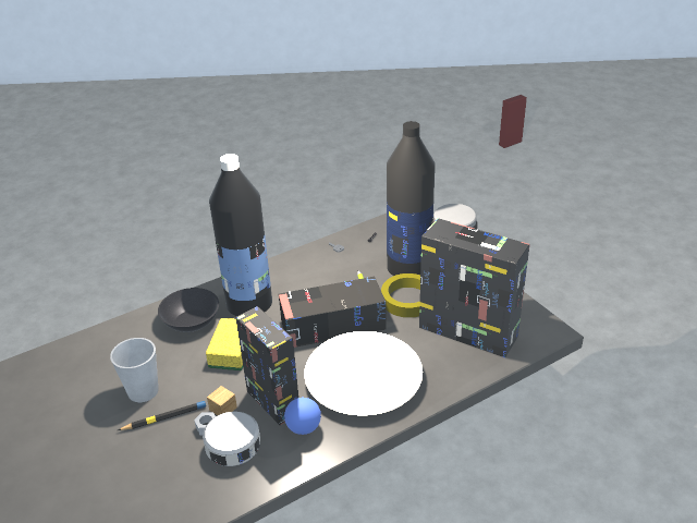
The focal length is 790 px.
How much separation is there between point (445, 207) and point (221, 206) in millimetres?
419

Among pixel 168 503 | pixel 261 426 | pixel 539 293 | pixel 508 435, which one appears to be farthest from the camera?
pixel 539 293

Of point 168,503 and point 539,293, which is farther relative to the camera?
point 539,293

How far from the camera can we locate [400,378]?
1.320 m

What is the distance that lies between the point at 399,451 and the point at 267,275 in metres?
1.055

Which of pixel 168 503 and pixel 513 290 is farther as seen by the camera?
pixel 513 290

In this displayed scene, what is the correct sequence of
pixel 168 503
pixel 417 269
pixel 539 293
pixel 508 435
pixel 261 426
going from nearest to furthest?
pixel 168 503
pixel 261 426
pixel 417 269
pixel 508 435
pixel 539 293

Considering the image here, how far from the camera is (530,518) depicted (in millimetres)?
2118

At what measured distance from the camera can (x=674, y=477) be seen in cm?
220.7

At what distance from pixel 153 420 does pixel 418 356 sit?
45.4 cm

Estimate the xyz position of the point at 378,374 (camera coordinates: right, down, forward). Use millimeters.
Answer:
(50, 190, 1333)

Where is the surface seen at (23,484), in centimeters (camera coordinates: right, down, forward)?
(-48.4, 33.2, 118.0)

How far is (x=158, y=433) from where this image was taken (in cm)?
125.1

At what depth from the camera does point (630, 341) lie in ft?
8.695

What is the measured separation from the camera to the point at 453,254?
1.293m

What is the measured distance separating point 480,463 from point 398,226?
1.061 meters

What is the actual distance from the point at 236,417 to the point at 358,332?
0.281 metres

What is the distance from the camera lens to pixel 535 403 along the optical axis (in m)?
2.443

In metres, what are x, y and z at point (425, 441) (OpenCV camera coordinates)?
(0.226, 0.532, 2.337)

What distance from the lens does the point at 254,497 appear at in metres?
1.148

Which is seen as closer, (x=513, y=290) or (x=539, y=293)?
(x=513, y=290)

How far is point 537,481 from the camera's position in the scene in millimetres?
2213

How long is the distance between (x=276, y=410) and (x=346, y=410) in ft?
0.367
